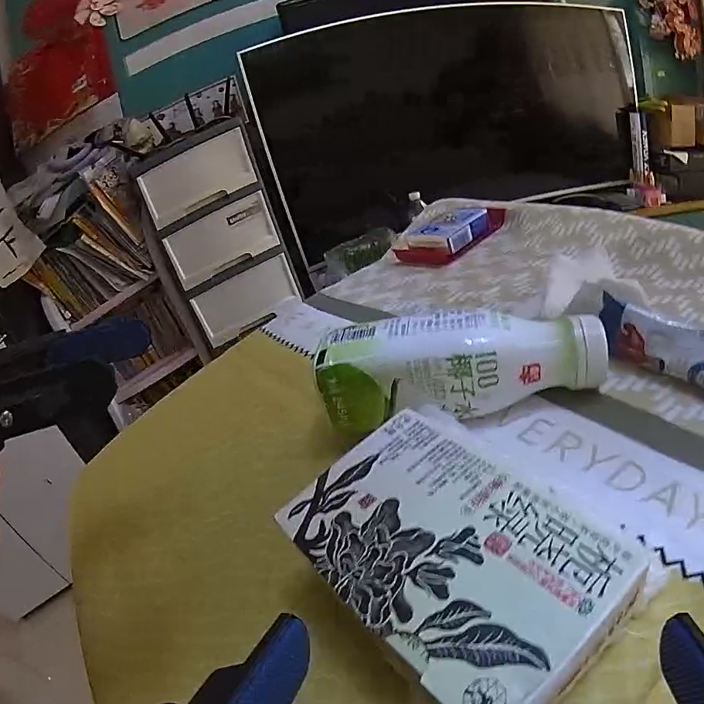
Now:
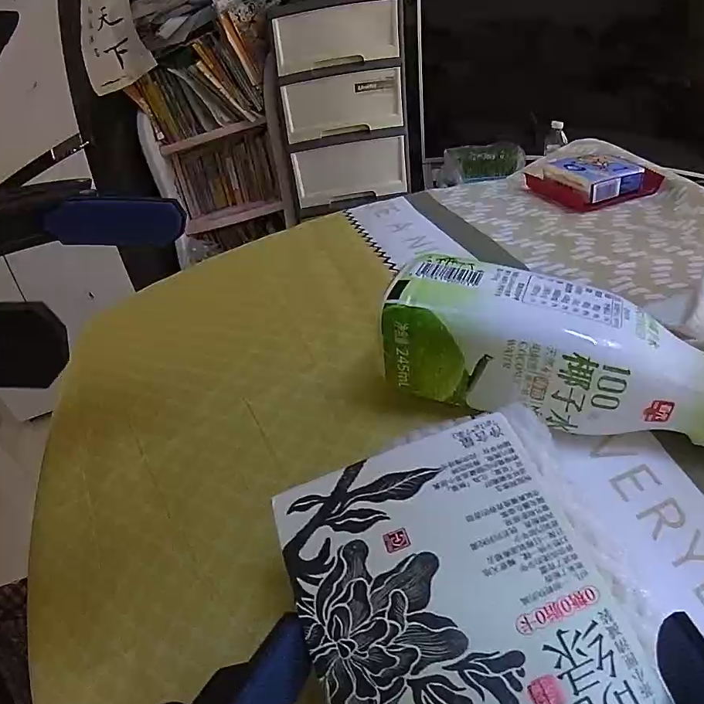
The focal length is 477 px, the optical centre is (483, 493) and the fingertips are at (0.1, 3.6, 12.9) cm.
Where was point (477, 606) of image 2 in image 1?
[431, 513]
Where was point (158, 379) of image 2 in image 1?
[154, 494]
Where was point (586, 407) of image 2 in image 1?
[477, 390]
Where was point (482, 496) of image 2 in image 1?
[412, 455]
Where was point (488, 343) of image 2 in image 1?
[393, 370]
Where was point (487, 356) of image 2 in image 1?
[396, 380]
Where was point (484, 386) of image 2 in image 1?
[402, 402]
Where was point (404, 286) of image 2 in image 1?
[324, 354]
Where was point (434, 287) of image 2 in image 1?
[345, 347]
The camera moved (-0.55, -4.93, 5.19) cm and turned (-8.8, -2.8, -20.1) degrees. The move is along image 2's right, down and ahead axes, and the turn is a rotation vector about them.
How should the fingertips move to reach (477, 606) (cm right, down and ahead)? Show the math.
In image 1: (431, 513)
Lens distortion: small
Without the rotation = (431, 513) rotated by (8.8, 2.8, 20.1) degrees = (463, 426)
Disparity in y = 426 - 606 = -180 px
Pixels from centre = 426 - 493 = -67 px
Depth = (focal length · move down - pixels from centre · move ahead) / disparity = (477 · (-4.93) - (-67) · 5.19) / (-180) = (-2351.61 - (-347.73)) / (-180) = -2003.88 / (-180) = 11.1 cm
Right of the camera = (x - centre x) · depth / focal length = (477 - 483) · 11.1 / 477 = -0.1 cm
Down from the camera = (y - centre y) · depth / focal length = (606 - 493) · 11.1 / 477 = 2.6 cm
From the fingertips = (right, down, depth) - fingertips = (-0.1, 2.6, 11.1) - (0.1, 3.6, 12.9) = (-0.2, -1.0, -1.8) cm
Between the fingers? maybe
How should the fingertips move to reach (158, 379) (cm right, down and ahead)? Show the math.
In image 1: (154, 494)
Lens distortion: large, but it has little effect on this depth
Without the rotation = (154, 494) rotated by (8.8, 2.8, 20.1) degrees = (210, 313)
Disparity in y = 313 - 379 = -66 px
Pixels from centre = 313 - 493 = -180 px
Depth = (focal length · move down - pixels from centre · move ahead) / disparity = (477 · (-4.93) - (-180) · 5.19) / (-66) = (-2351.61 - (-934.2)) / (-66) = -1417.41 / (-66) = 21.5 cm
Right of the camera ≈ -18.1 cm
Down from the camera ≈ -6.3 cm
From the fingertips = (right, down, depth) - fingertips = (-18.1, -6.3, 21.5) - (0.1, 3.6, 12.9) = (-18.2, -9.9, 8.6) cm
Between the fingers? no
